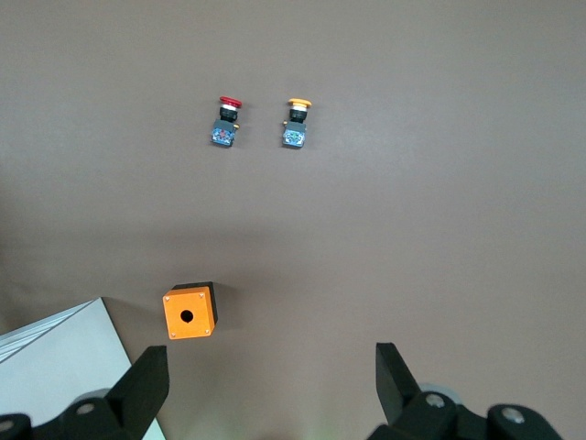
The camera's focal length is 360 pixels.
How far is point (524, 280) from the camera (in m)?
0.656
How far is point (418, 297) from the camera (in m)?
0.659
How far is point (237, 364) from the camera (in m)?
0.674
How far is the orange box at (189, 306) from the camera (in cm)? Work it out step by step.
Real size ≈ 8.9 cm
Endpoints: (187, 284), (192, 336)
Apparent size = √((192 − 187)² + (336 − 284)²) = 52 px
Depth = focal length × real size ÷ apparent size = 360 × 8.9 ÷ 52 = 61.6 cm
